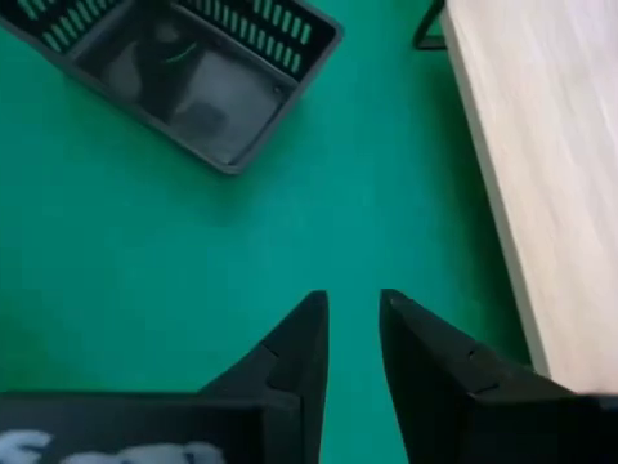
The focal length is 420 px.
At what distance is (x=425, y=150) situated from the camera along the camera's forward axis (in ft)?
0.940

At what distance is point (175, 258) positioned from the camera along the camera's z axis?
9.32 inches

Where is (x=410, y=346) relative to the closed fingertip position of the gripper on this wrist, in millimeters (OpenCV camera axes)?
(9, 3, -28)

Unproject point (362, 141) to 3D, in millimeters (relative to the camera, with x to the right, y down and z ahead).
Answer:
(36, -60, 279)

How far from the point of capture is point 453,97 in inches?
11.92

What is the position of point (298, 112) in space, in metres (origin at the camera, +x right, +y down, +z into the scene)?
(-0.007, -0.078, 0.275)

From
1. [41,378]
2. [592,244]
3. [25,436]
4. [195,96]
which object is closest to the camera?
[25,436]

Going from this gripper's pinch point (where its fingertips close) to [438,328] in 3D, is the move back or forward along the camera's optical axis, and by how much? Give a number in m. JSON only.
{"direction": "back", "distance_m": 0.028}

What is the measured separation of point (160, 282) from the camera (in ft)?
0.761

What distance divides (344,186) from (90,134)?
6.12 inches

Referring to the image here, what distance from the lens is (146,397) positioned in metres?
0.035

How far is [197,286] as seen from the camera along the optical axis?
0.235 meters

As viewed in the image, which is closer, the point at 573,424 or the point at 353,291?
the point at 573,424

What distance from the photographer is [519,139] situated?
246mm

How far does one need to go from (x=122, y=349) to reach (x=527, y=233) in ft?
0.748

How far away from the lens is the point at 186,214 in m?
0.244

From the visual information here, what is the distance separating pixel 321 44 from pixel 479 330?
0.197 meters

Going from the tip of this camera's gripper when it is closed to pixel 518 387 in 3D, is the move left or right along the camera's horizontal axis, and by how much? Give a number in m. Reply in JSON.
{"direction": "right", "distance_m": 0.019}

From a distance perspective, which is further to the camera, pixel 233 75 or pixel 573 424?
pixel 233 75

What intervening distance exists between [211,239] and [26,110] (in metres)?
0.132

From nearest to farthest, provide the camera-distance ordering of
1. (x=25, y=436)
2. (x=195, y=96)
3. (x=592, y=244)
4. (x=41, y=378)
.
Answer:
(x=25, y=436), (x=41, y=378), (x=592, y=244), (x=195, y=96)

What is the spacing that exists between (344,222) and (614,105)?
191mm

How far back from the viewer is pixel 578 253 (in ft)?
0.766

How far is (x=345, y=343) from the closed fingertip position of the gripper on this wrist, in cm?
14.1

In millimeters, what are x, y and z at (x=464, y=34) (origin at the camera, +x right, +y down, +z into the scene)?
(97, -123, 259)

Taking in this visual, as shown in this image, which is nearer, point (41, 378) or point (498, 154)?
point (41, 378)

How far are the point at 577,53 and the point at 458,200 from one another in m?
0.123
